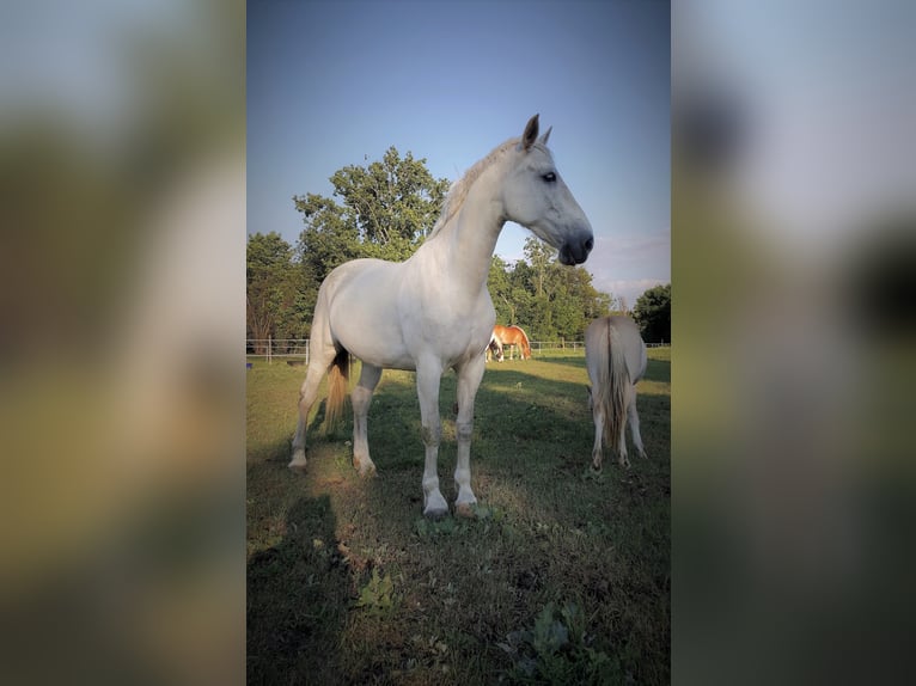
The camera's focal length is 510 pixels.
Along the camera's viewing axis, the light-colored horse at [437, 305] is 2.75 m out.
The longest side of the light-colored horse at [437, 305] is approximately 2.25 m.
